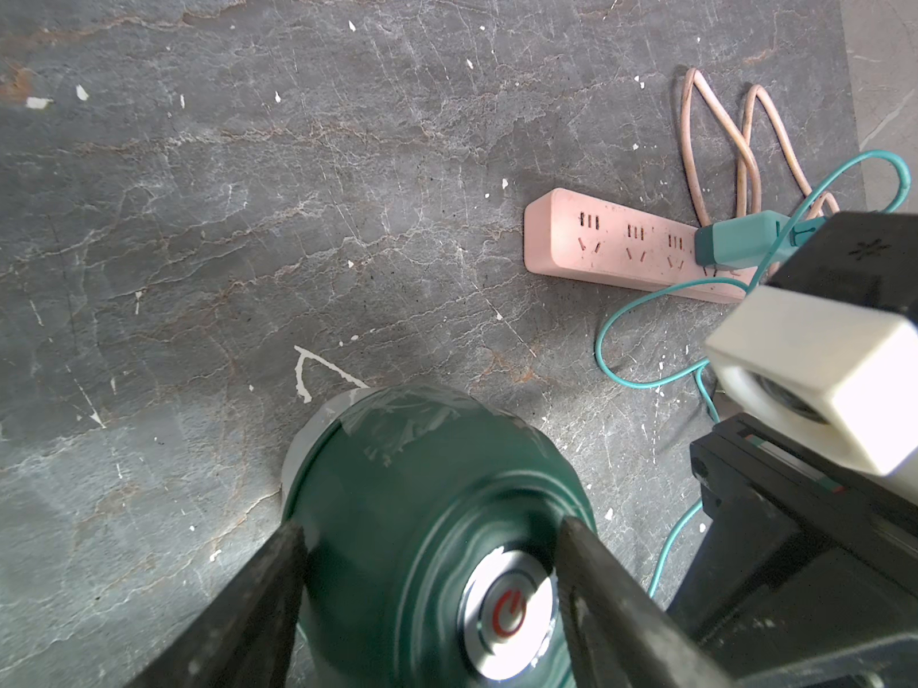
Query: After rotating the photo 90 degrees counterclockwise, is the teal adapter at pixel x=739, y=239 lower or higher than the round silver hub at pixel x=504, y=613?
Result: higher
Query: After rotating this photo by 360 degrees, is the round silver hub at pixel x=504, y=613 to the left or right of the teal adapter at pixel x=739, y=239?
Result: left
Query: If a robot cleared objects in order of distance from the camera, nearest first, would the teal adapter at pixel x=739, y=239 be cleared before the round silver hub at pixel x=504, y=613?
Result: no
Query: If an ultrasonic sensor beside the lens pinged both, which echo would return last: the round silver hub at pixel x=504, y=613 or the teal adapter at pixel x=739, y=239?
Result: the teal adapter
